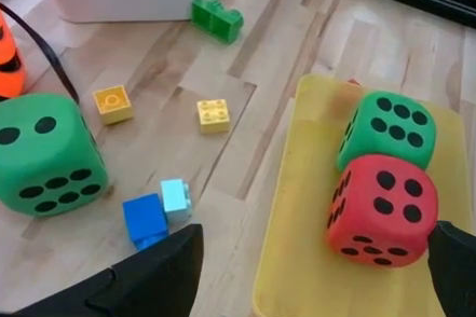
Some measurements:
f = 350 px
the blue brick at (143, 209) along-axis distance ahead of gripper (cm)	19
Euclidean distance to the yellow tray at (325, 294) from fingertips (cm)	24
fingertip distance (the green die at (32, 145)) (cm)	27
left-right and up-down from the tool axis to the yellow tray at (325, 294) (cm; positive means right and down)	3, 17
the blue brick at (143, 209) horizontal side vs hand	left
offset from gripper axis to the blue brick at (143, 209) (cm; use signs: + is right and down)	-13, 8
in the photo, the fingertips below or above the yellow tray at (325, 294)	above
